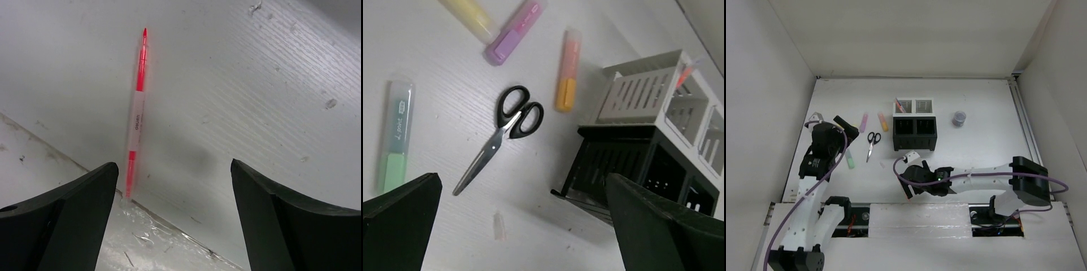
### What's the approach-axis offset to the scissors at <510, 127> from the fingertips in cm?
About 16.0 centimeters, forward only.

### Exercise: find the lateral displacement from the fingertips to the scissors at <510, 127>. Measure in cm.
From here, 2.2 centimeters to the left.

